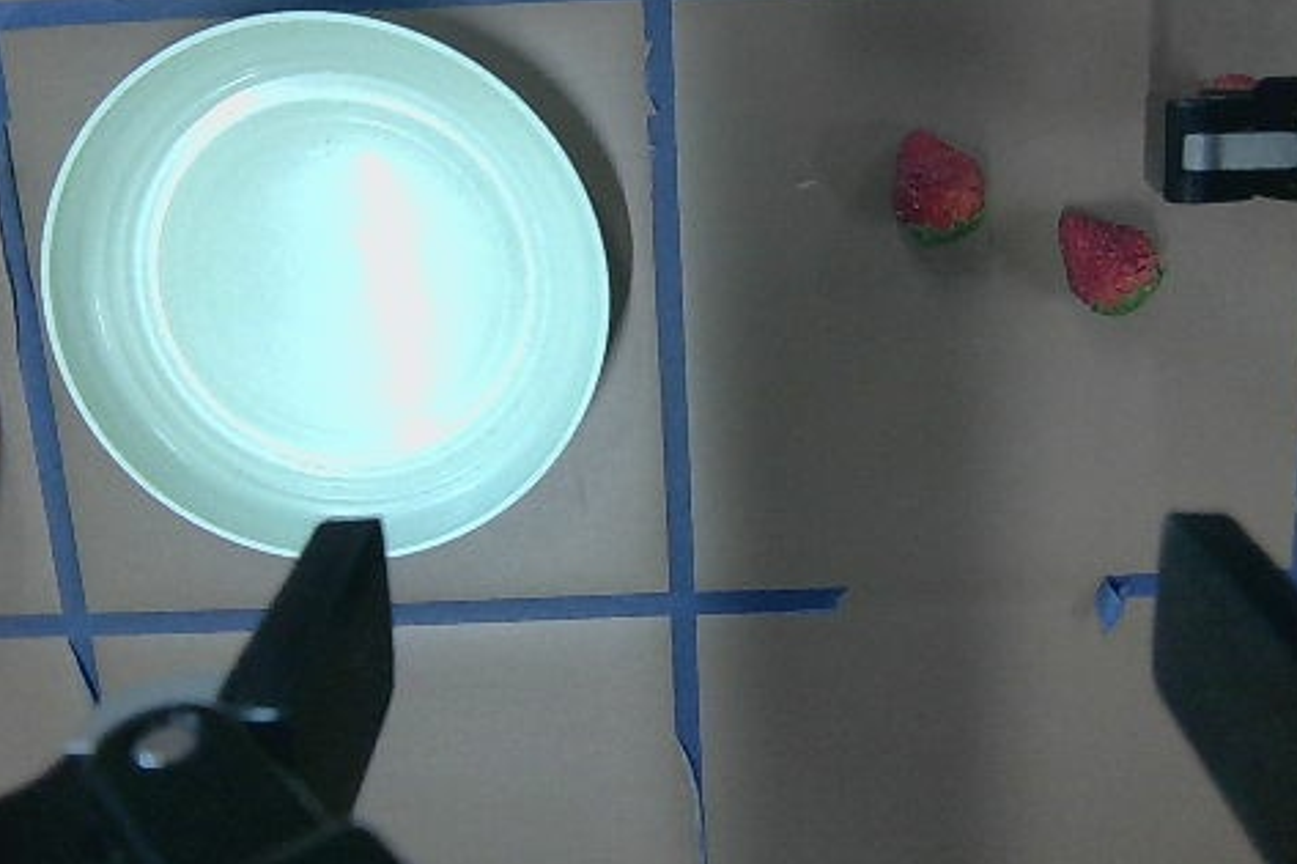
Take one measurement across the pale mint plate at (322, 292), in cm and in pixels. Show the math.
Actual size ~ 19.7 cm
Opposite edges: (45, 283), (607, 283)
Size in the image = 607 - 45 = 562 px
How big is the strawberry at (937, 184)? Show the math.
Actual size ~ 3.6 cm
Opposite edges: (937, 138), (937, 242)
Size in the image = 242 - 138 = 104 px
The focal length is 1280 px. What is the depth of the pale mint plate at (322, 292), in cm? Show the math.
Distance from the camera = focal length * actual size / size in the image = 1280 * 19.7 / 562 = 44.9 cm
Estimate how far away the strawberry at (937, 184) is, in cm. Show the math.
Distance from the camera = focal length * actual size / size in the image = 1280 * 3.6 / 104 = 44.3 cm
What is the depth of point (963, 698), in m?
0.51
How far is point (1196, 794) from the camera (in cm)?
51.5
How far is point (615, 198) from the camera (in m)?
0.46
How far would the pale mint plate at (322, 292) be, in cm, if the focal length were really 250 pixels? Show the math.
Distance from the camera = focal length * actual size / size in the image = 250 * 19.7 / 562 = 8.8 cm
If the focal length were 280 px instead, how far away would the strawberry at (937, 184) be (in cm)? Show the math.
Distance from the camera = focal length * actual size / size in the image = 280 * 3.6 / 104 = 9.7 cm
